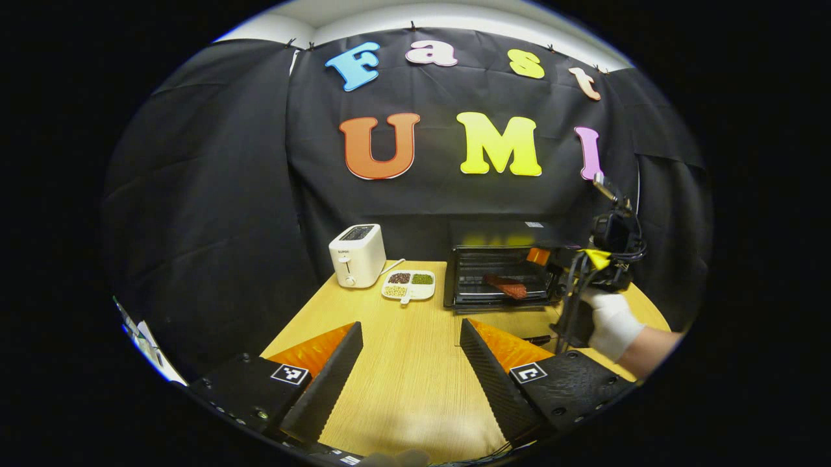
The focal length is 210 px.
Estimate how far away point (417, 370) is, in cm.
30.5
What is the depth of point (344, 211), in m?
0.723
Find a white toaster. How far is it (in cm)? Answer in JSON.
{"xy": [356, 247], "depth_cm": 50.9}
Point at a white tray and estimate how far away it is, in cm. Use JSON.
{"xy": [417, 290], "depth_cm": 54.1}
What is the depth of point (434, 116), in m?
0.633
